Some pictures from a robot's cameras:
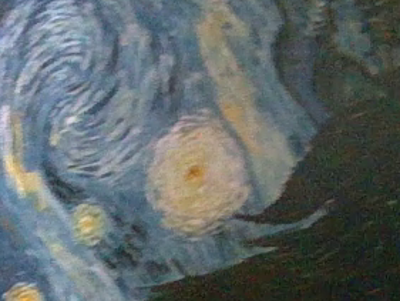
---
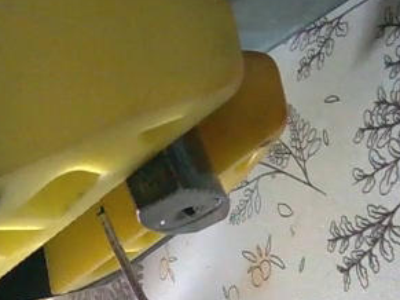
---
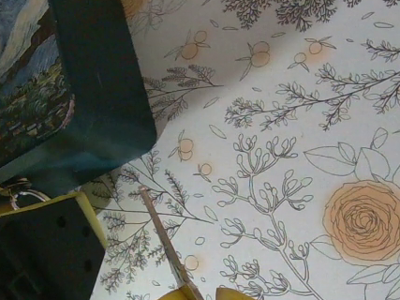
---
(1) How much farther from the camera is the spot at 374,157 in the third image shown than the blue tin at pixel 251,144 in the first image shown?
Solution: 6.9 cm
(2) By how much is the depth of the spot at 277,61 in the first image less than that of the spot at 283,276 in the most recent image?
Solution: 8.1 cm
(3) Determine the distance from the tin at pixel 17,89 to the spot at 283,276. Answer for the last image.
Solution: 16.7 cm
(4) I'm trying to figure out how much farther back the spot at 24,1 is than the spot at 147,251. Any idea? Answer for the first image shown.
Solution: 2.2 cm
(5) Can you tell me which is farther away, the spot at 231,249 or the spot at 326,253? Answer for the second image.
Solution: the spot at 231,249
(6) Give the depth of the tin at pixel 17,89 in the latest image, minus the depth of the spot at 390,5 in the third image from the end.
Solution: 9.4 cm
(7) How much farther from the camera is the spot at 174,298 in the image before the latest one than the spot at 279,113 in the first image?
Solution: 7.2 cm
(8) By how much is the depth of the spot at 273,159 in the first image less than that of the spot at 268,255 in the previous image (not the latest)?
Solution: 2.4 cm
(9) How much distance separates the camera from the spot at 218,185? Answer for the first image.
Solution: 11.0 cm
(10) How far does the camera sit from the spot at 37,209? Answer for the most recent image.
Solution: 16.8 cm
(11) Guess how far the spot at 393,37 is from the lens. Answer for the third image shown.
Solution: 18.2 cm
